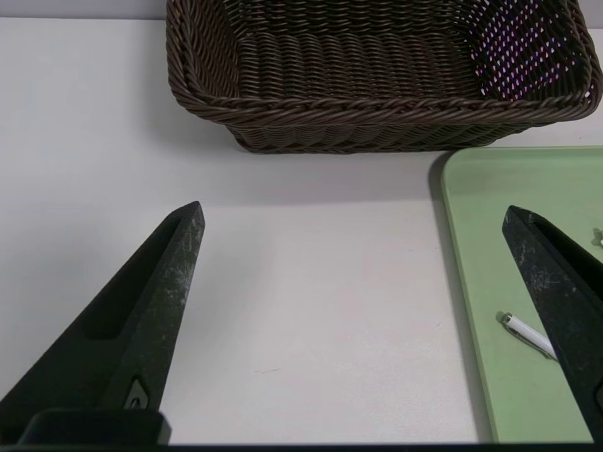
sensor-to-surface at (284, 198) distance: 33.6 centimeters
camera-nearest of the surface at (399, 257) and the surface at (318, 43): The surface at (399, 257)
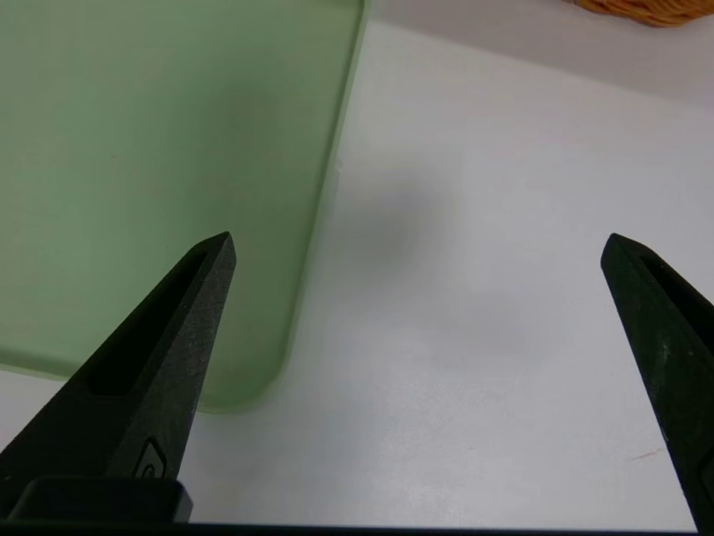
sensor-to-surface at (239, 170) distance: 26.0 centimeters
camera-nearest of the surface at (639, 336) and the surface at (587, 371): The surface at (639, 336)
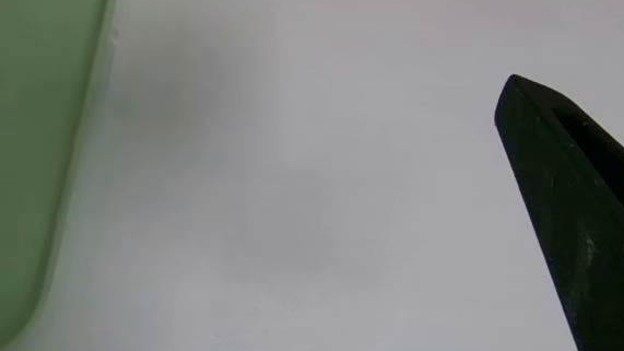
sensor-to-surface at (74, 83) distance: 27.1 centimeters
